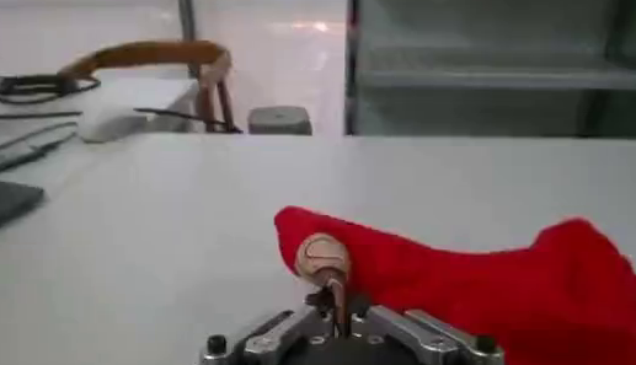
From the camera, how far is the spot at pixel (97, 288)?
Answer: about 31.4cm
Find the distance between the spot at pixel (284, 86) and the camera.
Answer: about 186.9cm
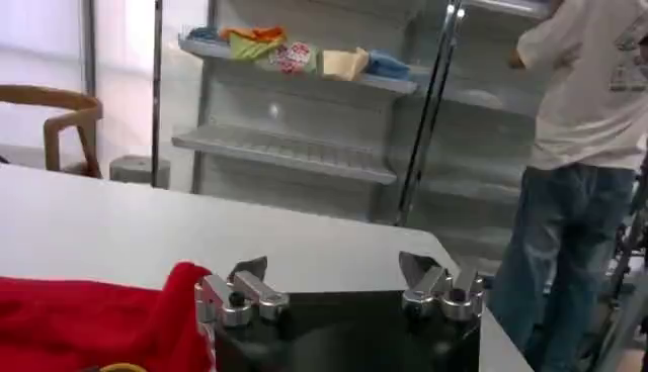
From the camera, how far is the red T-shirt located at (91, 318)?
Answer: about 31.2cm
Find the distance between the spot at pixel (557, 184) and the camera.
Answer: about 98.4cm
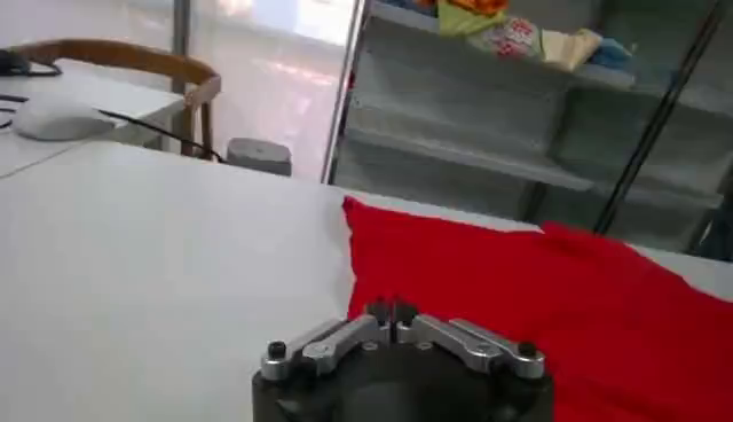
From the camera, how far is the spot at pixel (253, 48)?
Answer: about 162.1cm
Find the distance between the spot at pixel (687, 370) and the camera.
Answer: about 33.5cm
